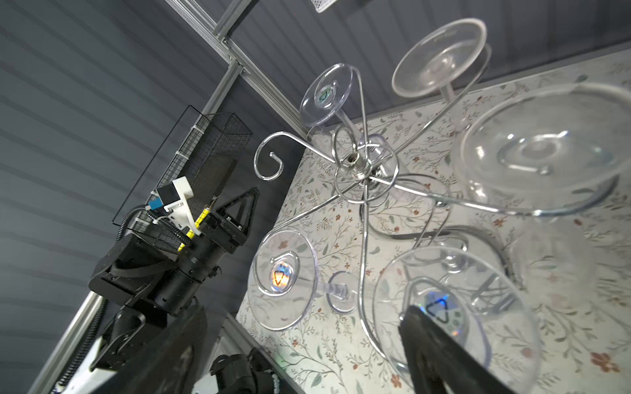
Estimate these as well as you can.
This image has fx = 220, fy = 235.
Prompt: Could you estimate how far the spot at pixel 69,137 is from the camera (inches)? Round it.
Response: 20 inches

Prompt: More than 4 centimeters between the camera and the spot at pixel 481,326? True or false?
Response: true

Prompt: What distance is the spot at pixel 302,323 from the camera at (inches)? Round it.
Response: 22 inches

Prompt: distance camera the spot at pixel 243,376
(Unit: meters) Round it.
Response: 0.44 meters

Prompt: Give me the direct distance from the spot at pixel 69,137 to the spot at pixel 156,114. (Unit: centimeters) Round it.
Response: 19 centimeters

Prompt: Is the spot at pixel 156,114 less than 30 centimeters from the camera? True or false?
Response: false

